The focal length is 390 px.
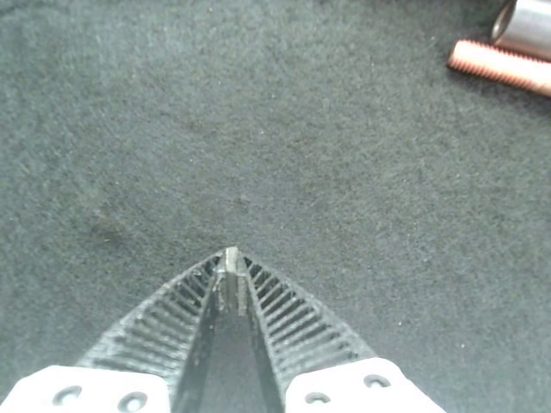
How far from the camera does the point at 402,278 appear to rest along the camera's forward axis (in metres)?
0.154

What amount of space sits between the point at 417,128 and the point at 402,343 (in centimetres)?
8.6

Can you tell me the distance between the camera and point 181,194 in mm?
162

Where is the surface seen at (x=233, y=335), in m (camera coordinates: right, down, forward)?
(-0.017, 0.050, 0.150)

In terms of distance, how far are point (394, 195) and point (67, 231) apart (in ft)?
0.447

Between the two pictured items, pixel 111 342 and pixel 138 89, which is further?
pixel 138 89

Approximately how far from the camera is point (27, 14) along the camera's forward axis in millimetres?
175

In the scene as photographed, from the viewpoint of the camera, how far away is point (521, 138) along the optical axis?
15.7cm

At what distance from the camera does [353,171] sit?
0.160 m

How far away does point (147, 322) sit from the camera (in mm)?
93

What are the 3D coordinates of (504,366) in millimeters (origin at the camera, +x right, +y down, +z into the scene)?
(86, 61, 147)

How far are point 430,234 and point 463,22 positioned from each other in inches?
3.54

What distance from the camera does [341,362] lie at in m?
0.086

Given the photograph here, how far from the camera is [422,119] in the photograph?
0.161 metres

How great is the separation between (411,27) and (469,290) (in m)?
0.110

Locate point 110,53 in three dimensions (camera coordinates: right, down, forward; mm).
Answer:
(-73, -67, 171)

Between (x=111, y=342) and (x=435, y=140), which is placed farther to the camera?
(x=435, y=140)

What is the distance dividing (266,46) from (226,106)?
3.1cm

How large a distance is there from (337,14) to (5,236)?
169 mm

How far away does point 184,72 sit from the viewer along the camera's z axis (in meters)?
0.168
